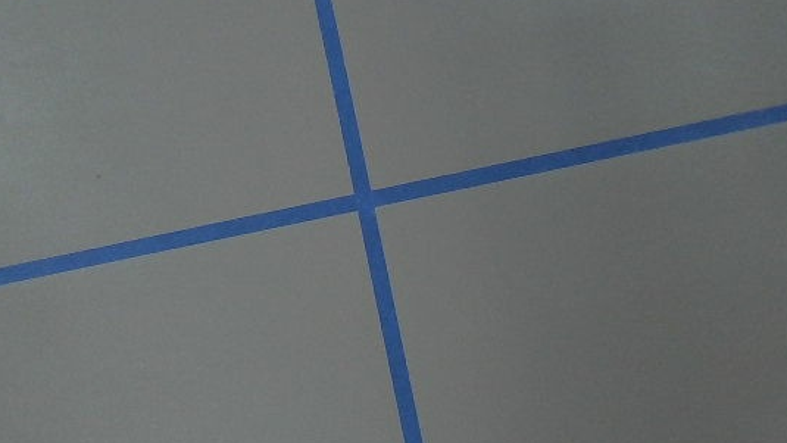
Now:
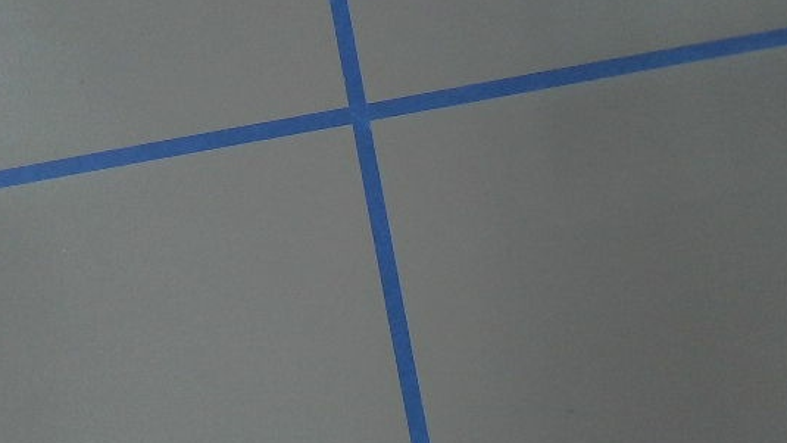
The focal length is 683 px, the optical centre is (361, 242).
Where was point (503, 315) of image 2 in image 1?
[510, 396]
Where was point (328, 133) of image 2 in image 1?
[335, 220]
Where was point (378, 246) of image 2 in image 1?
[386, 330]
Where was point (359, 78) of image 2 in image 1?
[364, 166]
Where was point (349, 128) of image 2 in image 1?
[355, 215]
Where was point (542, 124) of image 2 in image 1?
[543, 206]
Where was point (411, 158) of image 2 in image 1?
[415, 242]
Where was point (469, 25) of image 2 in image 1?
[470, 112]
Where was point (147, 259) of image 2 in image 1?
[163, 347]
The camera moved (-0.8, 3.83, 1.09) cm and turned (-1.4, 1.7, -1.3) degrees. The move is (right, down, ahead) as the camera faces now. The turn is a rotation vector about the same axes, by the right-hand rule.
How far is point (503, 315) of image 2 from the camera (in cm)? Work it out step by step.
Match in image 1: (510, 396)
Lens distortion: small
Without the rotation = (510, 396) rotated by (1.4, -1.7, 1.3) degrees = (485, 381)
Parallax in y = 381 - 315 = 66 px
Pixels from centre = 381 - 242 = 139 px
Depth = (focal length * move down - pixels from centre * move ahead) / parallax = (683 * 3.83 - 139 * 1.09) / 66 = (2615.89 - 151.51) / 66 = 2464.38 / 66 = 37.3 cm
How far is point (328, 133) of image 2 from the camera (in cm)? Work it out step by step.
Match in image 1: (335, 220)
Lens distortion: small
Without the rotation = (335, 220) rotated by (1.4, -1.7, 1.3) degrees = (315, 202)
Parallax in y = 202 - 133 = 69 px
Pixels from centre = 202 - 242 = -40 px
Depth = (focal length * move down - pixels from centre * move ahead) / parallax = (683 * 3.83 - (-40) * 1.09) / 69 = (2615.89 - (-43.6)) / 69 = 2659.49 / 69 = 38.5 cm
